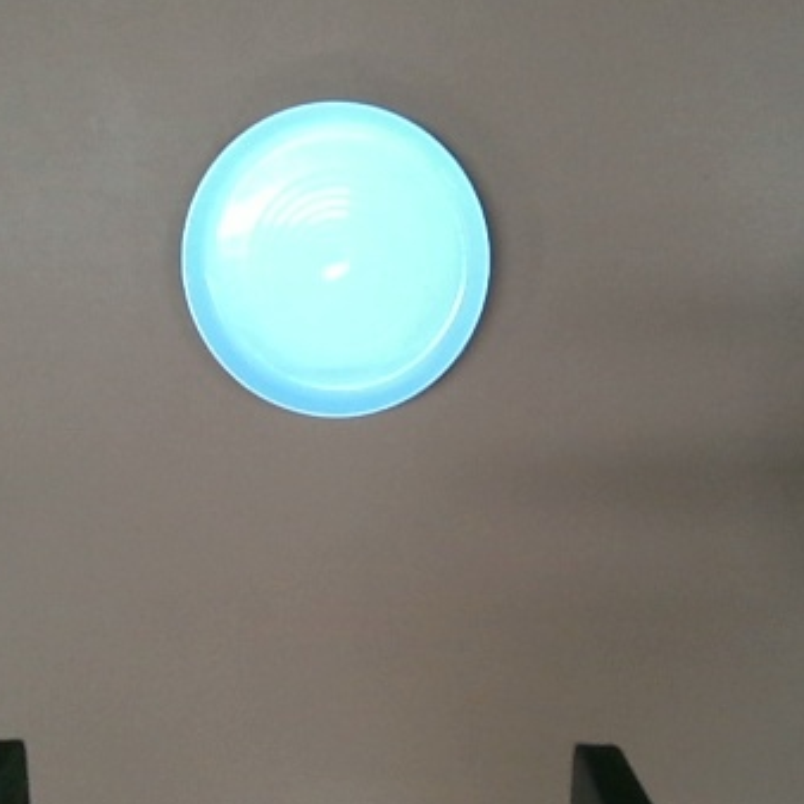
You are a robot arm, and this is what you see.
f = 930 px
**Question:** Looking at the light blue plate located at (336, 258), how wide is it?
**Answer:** Around 18.4 cm, I'd say.

